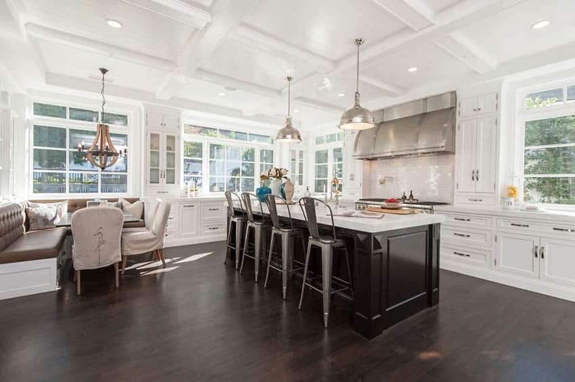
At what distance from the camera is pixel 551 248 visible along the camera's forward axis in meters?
3.35

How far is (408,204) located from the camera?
185 inches

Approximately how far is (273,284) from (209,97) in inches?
156

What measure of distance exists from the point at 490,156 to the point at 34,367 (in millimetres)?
5359

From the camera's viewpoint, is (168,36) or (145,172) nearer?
(168,36)

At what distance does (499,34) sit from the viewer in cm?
319

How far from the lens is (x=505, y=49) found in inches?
140

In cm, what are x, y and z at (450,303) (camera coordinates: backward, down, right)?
(-302, 119, 172)

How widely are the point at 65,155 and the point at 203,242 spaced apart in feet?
9.62

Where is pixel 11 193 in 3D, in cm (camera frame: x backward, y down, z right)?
(-425, 4, -410)

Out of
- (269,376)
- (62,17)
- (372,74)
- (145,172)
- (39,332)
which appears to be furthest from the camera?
(145,172)

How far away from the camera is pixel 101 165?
418 cm

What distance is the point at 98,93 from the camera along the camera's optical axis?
4.95 metres

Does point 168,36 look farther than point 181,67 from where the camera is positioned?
No

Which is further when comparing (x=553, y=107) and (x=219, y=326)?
(x=553, y=107)

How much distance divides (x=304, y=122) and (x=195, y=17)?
16.7ft

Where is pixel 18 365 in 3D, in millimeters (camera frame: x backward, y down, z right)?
(-1917, 1166, -1797)

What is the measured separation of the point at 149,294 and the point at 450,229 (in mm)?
4136

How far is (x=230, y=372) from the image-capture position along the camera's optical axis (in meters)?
1.88

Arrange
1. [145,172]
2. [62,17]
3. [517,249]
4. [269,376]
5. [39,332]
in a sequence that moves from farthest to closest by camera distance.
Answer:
[145,172] → [517,249] → [62,17] → [39,332] → [269,376]

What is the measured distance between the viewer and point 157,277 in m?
3.72

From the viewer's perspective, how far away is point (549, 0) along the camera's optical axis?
2598 millimetres

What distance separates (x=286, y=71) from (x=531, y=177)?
3815mm
